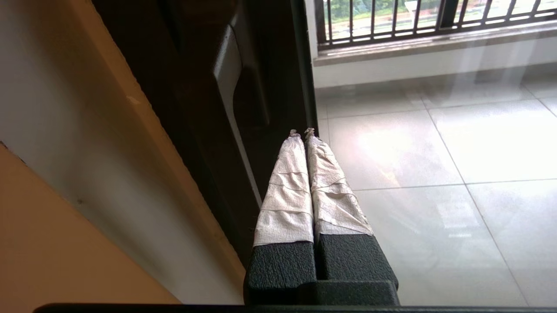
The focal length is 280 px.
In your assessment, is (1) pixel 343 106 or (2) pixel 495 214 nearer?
(2) pixel 495 214

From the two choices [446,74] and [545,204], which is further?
[446,74]

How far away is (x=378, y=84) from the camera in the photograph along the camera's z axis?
1.797 meters

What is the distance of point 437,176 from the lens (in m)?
1.321

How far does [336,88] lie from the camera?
1851 millimetres

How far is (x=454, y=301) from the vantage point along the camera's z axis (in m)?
0.953

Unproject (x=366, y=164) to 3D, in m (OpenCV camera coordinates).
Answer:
(0.450, 0.017, 1.446)

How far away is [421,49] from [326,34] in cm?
55.9

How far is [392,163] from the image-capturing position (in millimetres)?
1426

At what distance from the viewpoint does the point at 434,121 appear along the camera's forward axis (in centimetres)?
156.6

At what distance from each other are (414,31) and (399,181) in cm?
96.7

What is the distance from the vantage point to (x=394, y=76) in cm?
171.7

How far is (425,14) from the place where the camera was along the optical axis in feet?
5.290

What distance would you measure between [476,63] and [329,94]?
33.96 inches

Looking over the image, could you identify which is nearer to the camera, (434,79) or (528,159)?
(528,159)

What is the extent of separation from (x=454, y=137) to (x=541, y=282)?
29.31 inches

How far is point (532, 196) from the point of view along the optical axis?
1.174 m

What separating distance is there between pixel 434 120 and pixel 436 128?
67mm

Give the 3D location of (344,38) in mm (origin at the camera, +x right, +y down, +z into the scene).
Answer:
(410, -758, 1729)

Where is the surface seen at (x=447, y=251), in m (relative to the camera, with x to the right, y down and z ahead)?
(0.651, 0.348, 1.076)

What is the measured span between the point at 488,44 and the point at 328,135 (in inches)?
40.05
